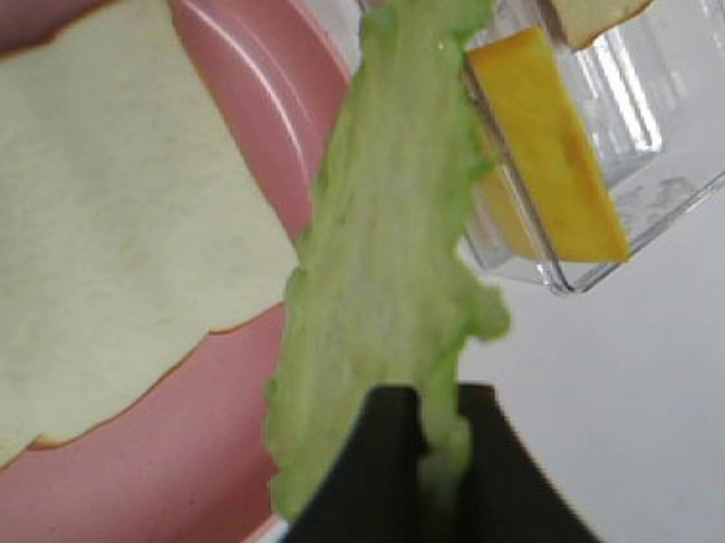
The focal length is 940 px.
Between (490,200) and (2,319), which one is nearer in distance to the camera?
(2,319)

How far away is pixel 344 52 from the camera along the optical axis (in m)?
0.34

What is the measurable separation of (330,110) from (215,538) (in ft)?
0.45

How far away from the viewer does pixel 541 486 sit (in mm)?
92

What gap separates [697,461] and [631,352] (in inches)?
2.53

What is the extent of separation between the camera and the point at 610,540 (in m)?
0.40

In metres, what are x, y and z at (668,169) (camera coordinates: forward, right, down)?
(0.401, 0.132, -0.044)

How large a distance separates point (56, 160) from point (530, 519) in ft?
0.69

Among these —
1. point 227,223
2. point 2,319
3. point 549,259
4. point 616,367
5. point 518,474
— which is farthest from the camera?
point 616,367

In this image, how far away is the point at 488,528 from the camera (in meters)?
0.09

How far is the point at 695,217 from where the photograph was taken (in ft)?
1.42

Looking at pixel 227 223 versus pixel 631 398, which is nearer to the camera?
pixel 227 223

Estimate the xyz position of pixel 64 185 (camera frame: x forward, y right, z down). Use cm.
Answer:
(26.6, -8.2, -2.4)

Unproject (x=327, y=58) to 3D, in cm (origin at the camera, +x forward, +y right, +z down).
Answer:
(30.2, -1.1, -6.9)

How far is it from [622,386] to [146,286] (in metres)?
0.22

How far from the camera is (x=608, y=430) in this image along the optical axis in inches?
15.87

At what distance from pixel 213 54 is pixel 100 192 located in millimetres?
64

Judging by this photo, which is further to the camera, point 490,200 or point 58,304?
point 490,200

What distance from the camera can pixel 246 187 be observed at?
294 millimetres

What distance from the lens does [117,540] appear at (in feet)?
0.94

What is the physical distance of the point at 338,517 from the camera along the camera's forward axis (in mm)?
88

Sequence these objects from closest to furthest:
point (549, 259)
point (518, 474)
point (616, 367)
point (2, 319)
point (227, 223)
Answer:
point (518, 474) → point (2, 319) → point (227, 223) → point (549, 259) → point (616, 367)
